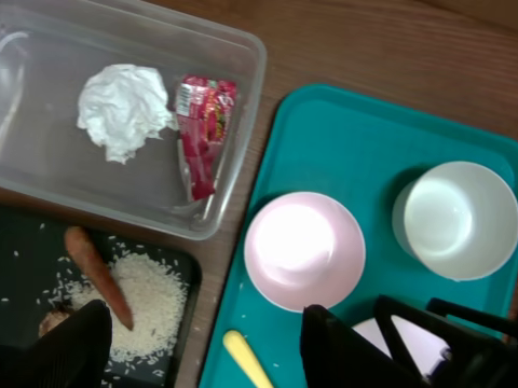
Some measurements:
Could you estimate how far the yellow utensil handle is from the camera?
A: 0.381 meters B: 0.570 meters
A
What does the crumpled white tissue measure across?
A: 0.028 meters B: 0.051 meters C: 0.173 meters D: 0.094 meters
D
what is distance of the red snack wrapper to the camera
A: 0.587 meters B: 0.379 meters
B
